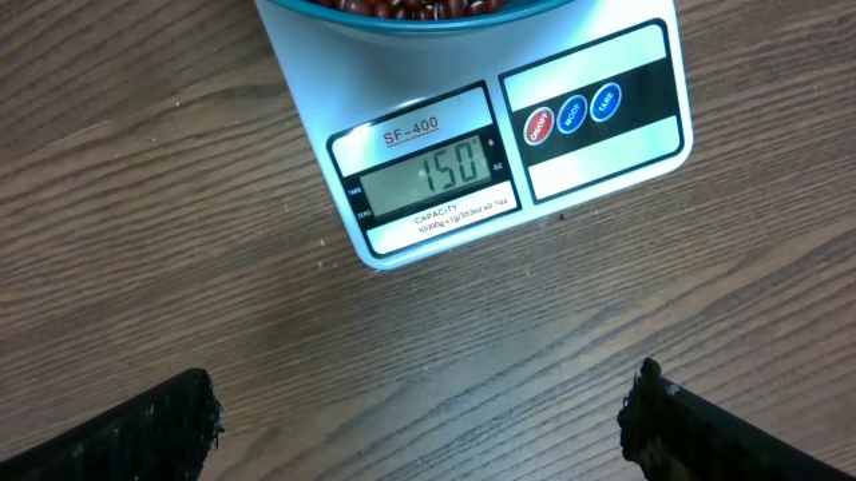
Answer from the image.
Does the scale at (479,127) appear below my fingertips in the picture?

No.

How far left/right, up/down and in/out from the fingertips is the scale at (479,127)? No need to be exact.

2 cm right; 4 cm up; 11 cm forward.

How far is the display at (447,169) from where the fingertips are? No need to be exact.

11 cm.

